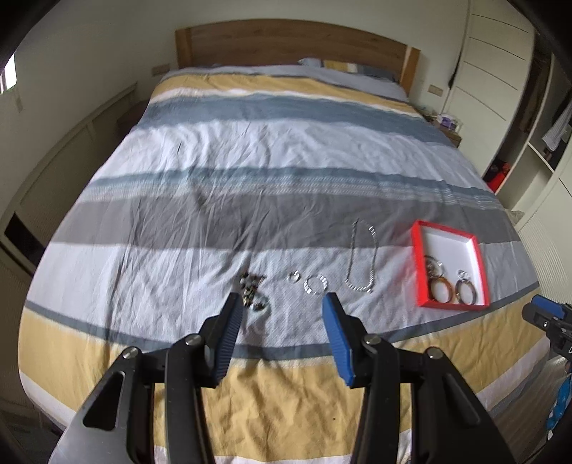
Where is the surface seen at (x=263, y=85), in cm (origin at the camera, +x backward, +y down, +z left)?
(-99.7, -86.6, 11.0)

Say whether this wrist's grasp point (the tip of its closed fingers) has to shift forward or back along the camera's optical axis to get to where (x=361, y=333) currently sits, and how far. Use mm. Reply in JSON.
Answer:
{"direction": "back", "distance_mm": 43}

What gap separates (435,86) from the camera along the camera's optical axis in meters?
1.247

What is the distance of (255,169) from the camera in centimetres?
55.9

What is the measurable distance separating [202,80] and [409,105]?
1.332 m

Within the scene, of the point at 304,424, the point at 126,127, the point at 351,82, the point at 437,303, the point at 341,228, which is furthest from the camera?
the point at 126,127

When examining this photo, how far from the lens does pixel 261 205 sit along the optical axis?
0.483m

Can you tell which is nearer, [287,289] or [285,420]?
[285,420]

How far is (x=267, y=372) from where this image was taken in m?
0.288

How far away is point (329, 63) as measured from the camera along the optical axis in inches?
45.47

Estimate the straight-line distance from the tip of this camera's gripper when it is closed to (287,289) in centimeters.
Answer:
24.6

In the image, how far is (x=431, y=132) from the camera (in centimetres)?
87.8

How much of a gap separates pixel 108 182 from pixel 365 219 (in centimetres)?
74.8

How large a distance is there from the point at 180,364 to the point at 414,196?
0.652 meters

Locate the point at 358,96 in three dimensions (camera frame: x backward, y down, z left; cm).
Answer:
(-103.9, -85.2, -44.3)

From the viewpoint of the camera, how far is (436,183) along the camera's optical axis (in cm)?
58.8

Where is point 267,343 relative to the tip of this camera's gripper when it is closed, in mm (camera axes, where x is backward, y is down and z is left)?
(-187, 126, 23)

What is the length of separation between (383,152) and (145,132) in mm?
933

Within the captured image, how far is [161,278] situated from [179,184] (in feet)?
0.866

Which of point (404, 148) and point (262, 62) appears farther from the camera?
point (262, 62)

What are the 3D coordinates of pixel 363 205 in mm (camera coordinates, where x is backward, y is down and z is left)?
(-503, -84, -195)

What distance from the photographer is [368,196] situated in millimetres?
524

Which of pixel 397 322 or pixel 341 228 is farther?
pixel 341 228

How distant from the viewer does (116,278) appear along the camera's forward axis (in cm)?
33.9

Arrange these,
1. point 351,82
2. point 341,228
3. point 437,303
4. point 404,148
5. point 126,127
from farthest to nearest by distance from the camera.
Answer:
point 126,127, point 351,82, point 404,148, point 341,228, point 437,303

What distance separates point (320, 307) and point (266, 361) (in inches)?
4.98

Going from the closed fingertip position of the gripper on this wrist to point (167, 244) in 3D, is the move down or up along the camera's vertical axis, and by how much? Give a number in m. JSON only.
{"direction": "up", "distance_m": 0.027}
